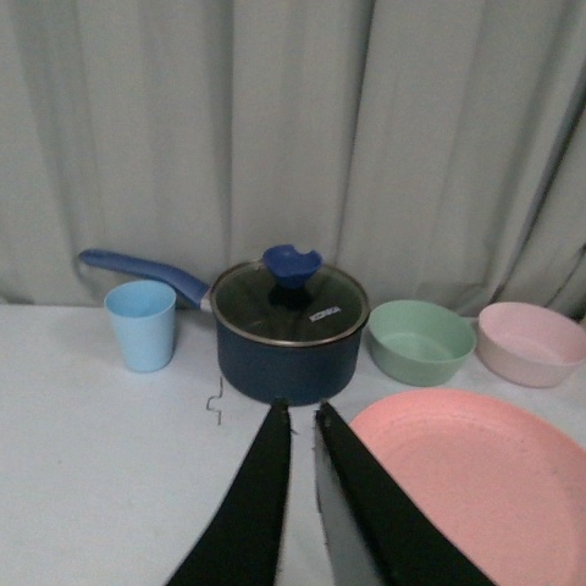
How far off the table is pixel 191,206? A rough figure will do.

16 cm

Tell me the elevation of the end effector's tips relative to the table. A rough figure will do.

30 cm

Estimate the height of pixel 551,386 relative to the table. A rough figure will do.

0 cm

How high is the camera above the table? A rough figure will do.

37 cm

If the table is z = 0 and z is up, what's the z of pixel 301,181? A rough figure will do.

19 cm

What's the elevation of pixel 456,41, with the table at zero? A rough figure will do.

33 cm

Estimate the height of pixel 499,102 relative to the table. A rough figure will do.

28 cm

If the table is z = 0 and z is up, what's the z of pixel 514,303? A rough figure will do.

4 cm

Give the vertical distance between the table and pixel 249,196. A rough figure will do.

17 cm

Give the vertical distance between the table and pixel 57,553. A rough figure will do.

0 cm

